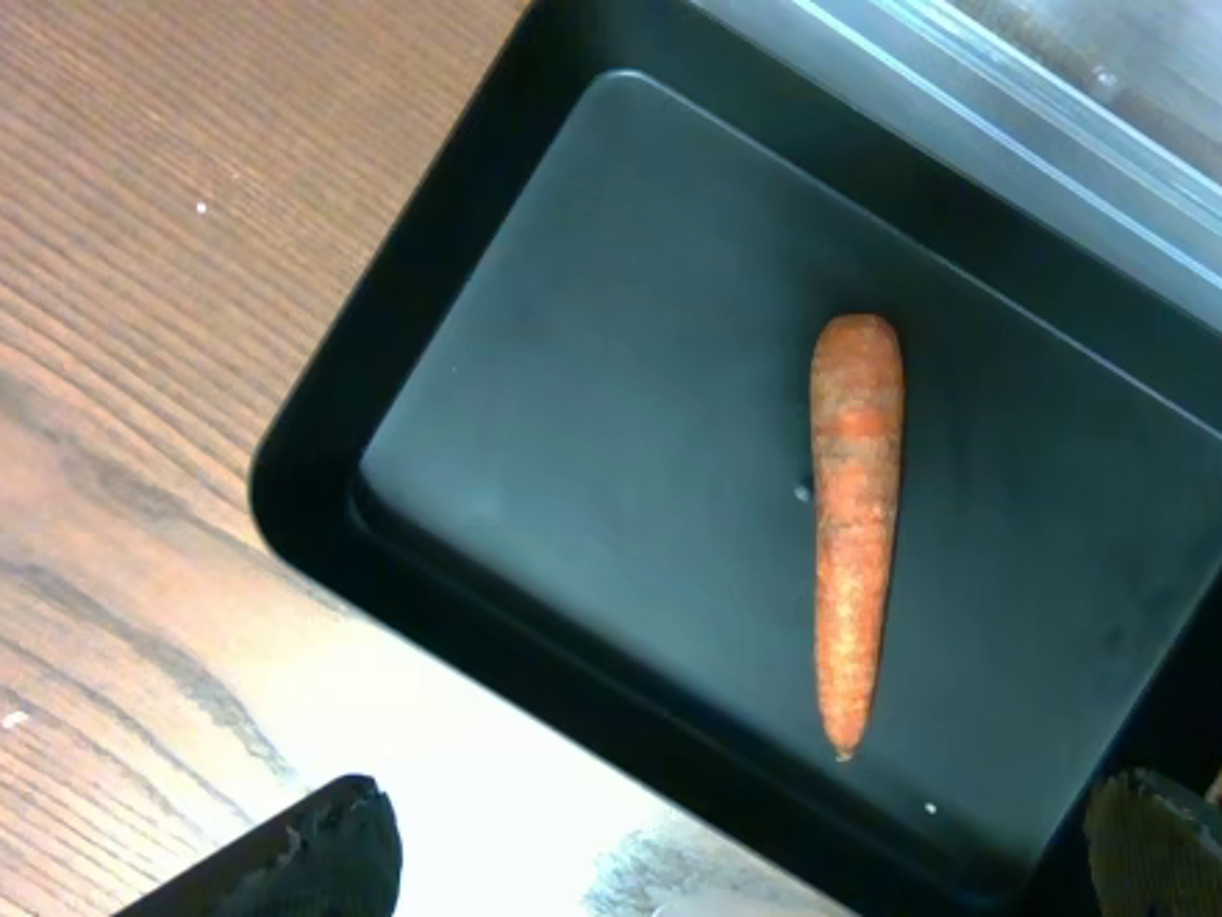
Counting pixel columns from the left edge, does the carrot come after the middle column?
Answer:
Yes.
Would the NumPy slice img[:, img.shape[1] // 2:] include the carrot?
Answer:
Yes.
